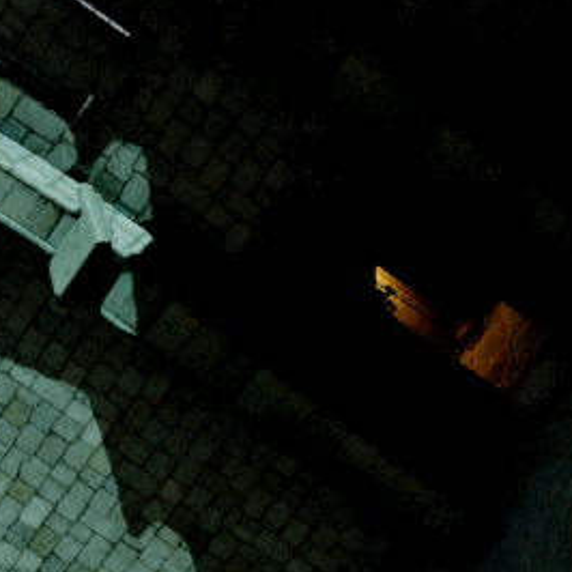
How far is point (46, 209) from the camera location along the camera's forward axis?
312 inches

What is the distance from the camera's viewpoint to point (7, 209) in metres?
8.01

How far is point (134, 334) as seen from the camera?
7.90 meters

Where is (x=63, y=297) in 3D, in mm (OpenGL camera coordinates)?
(-2190, -12, -7775)

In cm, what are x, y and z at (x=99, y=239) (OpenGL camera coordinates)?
(-180, 55, -746)

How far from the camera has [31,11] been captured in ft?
24.8

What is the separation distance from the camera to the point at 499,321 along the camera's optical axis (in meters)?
10.6

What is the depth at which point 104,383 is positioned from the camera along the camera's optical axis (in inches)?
359

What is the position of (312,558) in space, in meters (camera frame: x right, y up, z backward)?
(0.45, -3.17, -9.30)

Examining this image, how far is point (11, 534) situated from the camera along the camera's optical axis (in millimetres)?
10162

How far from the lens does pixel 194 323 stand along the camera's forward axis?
770cm

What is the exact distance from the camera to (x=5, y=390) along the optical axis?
944 cm

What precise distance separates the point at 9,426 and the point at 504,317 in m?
6.73
